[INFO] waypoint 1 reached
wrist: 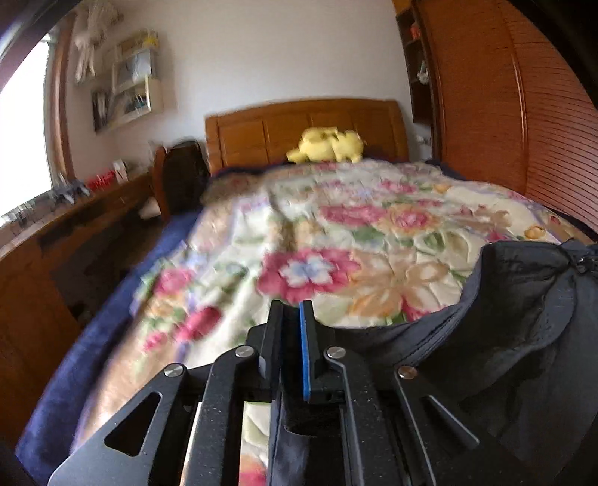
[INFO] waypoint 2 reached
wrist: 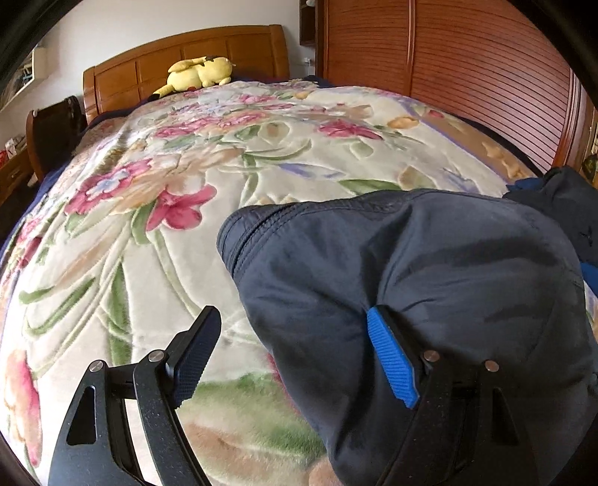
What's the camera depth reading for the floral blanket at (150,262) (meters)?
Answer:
0.20
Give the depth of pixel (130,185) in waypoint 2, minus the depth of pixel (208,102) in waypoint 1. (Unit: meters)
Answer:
-1.00
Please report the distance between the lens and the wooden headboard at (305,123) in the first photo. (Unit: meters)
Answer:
1.37
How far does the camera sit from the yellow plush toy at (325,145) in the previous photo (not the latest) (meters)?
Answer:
1.21
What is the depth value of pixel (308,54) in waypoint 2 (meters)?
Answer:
1.27
